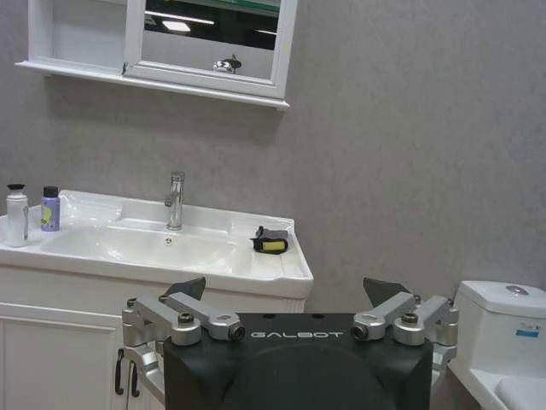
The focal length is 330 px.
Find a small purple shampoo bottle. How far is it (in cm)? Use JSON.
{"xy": [50, 209], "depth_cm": 90.8}
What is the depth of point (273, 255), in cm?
100.0
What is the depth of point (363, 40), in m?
1.089
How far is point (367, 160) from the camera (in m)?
1.172
